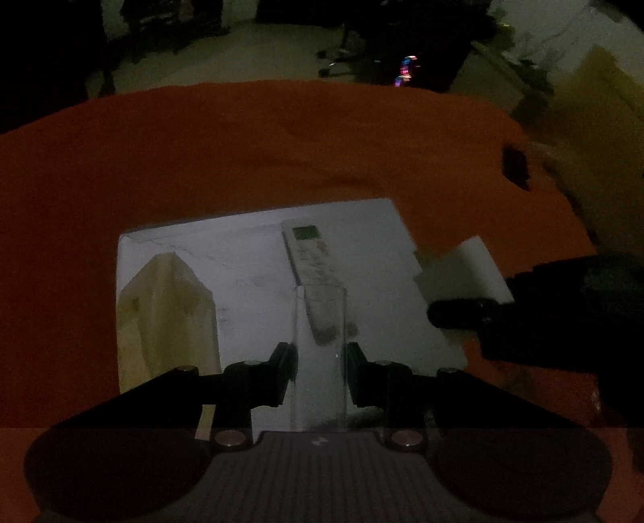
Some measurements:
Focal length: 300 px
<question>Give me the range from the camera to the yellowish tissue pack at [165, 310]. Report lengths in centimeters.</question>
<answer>21.0</answer>
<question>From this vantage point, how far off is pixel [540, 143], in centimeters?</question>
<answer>74.1</answer>
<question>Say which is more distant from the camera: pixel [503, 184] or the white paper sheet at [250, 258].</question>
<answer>pixel [503, 184]</answer>
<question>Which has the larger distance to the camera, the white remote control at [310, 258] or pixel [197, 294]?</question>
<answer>white remote control at [310, 258]</answer>
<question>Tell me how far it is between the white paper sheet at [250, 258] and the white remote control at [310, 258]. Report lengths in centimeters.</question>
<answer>6.6</answer>
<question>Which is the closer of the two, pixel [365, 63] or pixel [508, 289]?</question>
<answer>pixel [508, 289]</answer>
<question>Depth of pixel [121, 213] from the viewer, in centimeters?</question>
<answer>34.8</answer>
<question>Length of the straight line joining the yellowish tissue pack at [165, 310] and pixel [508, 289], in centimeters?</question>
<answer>24.9</answer>
